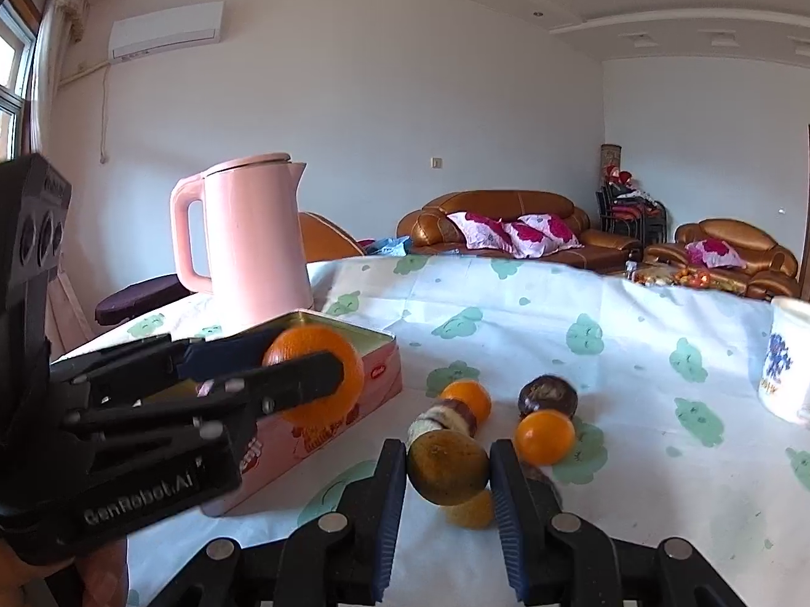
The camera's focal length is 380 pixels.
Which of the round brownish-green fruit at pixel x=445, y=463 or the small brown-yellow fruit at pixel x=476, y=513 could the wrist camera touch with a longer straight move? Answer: the small brown-yellow fruit
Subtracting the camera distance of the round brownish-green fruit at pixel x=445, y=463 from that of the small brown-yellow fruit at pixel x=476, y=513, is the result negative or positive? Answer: positive
